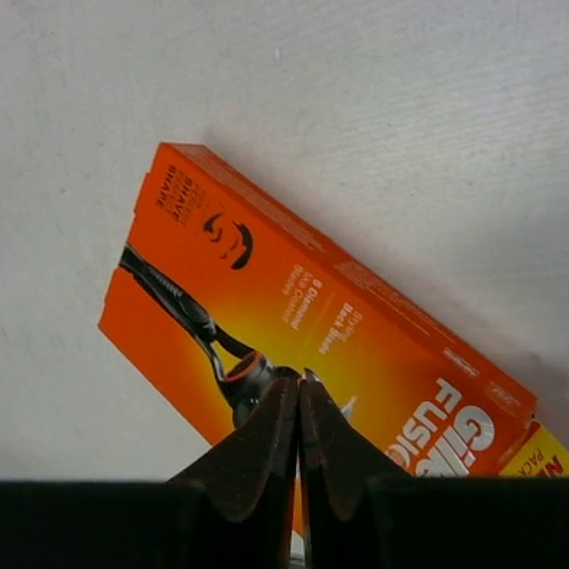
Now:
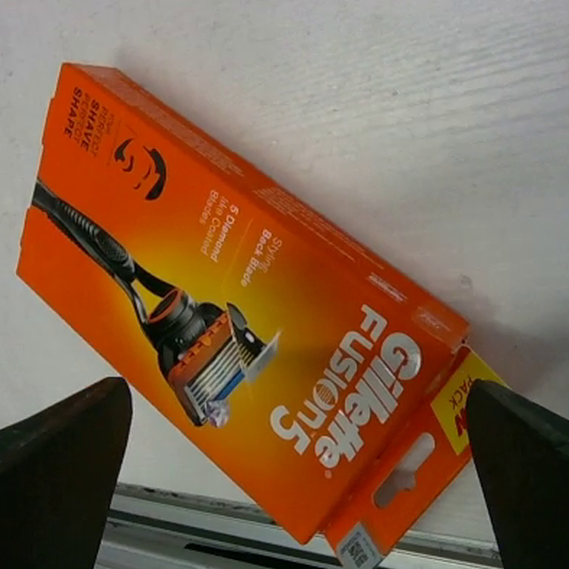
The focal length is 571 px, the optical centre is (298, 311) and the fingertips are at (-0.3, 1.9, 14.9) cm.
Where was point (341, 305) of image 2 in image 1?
[416, 377]
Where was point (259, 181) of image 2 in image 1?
[338, 256]
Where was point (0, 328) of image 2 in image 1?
[71, 374]
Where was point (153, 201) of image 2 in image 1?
[238, 270]
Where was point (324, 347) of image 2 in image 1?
[398, 415]
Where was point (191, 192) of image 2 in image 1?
[276, 265]
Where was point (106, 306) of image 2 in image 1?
[183, 363]
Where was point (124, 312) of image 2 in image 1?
[202, 370]
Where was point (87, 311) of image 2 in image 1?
[164, 366]
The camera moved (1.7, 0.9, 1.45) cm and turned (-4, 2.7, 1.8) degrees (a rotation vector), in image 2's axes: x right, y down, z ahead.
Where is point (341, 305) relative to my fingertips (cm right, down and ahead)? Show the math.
Same point in image 1: (416, 377)
Lens distortion: small
Corrected for the turn = (416, 377) rotated by (4, -2.7, -1.8) degrees = (389, 333)
Disparity in x = 389 - 341 = 48 px
Pixels from centre = 389 - 298 = 91 px
Depth = (focal length * move right - pixels from centre * move ahead) / disparity = (571 * 1.7 - 91 * 1.45) / 48 = (970.7 - 131.95) / 48 = 838.75 / 48 = 17.5 cm
Right of the camera = (x - centre x) * depth / focal length = (341 - 298) * 17.5 / 571 = 1.3 cm
Down from the camera = (y - centre y) * depth / focal length = (305 - 311) * 17.5 / 571 = -0.2 cm
Offset = (right, down, depth) - fingertips = (1.3, -0.2, 17.5) - (-0.3, 1.9, 14.9) = (1.6, -2.1, 2.6) cm
Is that point where the fingertips would close? no
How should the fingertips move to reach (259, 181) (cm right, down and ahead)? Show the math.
Same point in image 1: (338, 256)
Lens distortion: small
Corrected for the turn = (338, 256) rotated by (4, -2.7, -1.8) degrees = (309, 215)
Disparity in x = 309 - 259 = 50 px
Pixels from centre = 309 - 298 = 11 px
Depth = (focal length * move right - pixels from centre * move ahead) / disparity = (571 * 1.7 - 11 * 1.45) / 50 = (970.7 - 15.95) / 50 = 954.75 / 50 = 19.1 cm
Right of the camera = (x - centre x) * depth / focal length = (259 - 298) * 19.1 / 571 = -1.3 cm
Down from the camera = (y - centre y) * depth / focal length = (181 - 311) * 19.1 / 571 = -4.3 cm
Offset = (right, down, depth) - fingertips = (-1.3, -4.3, 19.1) - (-0.3, 1.9, 14.9) = (-1.0, -6.2, 4.2) cm
Is that point where the fingertips would close? no
